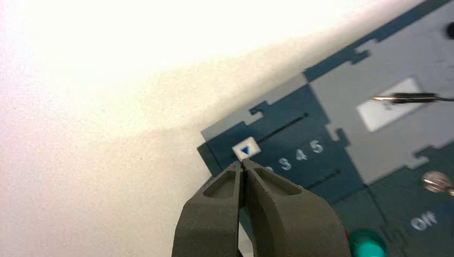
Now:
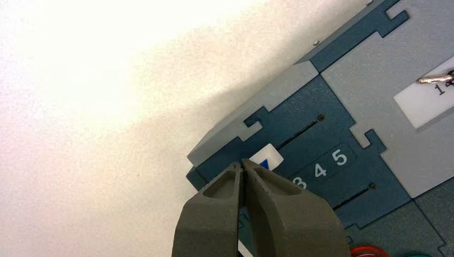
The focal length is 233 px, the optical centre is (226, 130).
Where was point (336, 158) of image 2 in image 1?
[314, 147]
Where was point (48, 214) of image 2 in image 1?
[48, 187]
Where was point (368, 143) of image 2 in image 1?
[338, 138]
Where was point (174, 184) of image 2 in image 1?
[174, 171]
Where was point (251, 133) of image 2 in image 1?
[254, 119]
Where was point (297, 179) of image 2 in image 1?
[282, 160]
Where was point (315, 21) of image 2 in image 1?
[307, 53]
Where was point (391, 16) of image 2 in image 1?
[357, 53]
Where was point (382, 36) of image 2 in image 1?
[351, 64]
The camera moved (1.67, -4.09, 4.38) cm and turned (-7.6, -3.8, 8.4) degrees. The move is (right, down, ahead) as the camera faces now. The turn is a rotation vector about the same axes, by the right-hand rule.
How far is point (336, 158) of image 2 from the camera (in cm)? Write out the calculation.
Same point in image 1: (314, 147)
Lens distortion: small
Without the rotation = (314, 147) rotated by (7.6, 3.8, -8.4) degrees = (332, 102)
Parallax in y = 102 − 158 = -56 px
Pixels from centre = 102 − 130 = -28 px
Depth = (focal length × move down − pixels from centre × move ahead) ÷ parallax = (233 × (-4.09) − (-28) × 4.38) ÷ (-56) = (-952.97 − (-122.64)) ÷ (-56) = -830.33 ÷ (-56) = 14.8 cm
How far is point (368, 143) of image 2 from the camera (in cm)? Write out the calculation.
Same point in image 1: (338, 138)
Lens distortion: small
Without the rotation = (338, 138) rotated by (7.6, 3.8, -8.4) degrees = (356, 88)
Parallax in y = 88 − 143 = -55 px
Pixels from centre = 88 − 130 = -42 px
Depth = (focal length × move down − pixels from centre × move ahead) ÷ parallax = (233 × (-4.09) − (-42) × 4.38) ÷ (-55) = (-952.97 − (-183.96)) ÷ (-55) = -769.01 ÷ (-55) = 14.0 cm
